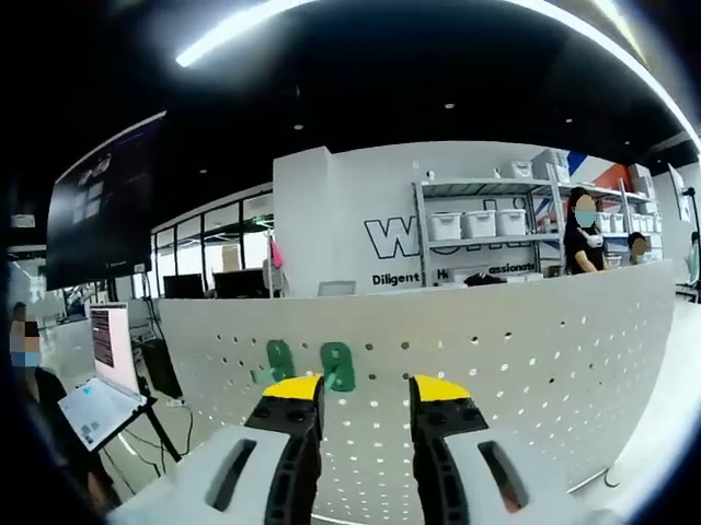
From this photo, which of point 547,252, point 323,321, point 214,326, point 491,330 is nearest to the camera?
point 491,330

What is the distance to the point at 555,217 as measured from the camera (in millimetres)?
1798

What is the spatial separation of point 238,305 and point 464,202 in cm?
273.9

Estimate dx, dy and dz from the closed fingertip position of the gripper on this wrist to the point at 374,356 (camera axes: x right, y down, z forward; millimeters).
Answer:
(-4, 8, 32)

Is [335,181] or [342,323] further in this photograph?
[335,181]

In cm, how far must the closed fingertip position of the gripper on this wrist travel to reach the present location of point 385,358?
3.2

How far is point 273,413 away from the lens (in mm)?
64

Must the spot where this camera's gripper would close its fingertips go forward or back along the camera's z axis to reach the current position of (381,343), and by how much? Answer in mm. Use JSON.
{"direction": "forward", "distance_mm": 30}

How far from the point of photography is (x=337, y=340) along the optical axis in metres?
0.164

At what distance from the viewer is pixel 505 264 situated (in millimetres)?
2390

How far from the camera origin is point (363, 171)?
264.1cm

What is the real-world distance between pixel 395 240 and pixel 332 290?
97.9 centimetres

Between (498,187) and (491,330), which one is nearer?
(491,330)

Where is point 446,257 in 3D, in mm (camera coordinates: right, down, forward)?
(925, -123, 2502)

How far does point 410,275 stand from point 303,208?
1.477 meters

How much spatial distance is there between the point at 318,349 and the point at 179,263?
5.183 metres

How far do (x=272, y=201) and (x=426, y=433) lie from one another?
3.701 m

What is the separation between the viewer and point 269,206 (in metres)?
3.296

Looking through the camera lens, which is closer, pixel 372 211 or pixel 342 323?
pixel 342 323

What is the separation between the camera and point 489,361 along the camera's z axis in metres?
0.142

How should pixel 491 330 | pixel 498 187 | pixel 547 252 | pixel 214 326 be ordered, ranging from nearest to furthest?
pixel 491 330, pixel 214 326, pixel 498 187, pixel 547 252

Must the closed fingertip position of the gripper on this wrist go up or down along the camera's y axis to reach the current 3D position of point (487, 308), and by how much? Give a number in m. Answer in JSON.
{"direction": "up", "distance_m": 0.028}

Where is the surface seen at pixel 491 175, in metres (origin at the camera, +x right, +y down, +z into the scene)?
(1.548, -1.136, 2.358)

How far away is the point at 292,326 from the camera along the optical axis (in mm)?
172

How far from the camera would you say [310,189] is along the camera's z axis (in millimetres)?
2644

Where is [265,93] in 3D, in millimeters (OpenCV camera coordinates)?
(-1053, -1869, 1771)

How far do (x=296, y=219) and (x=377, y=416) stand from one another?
2.721 meters
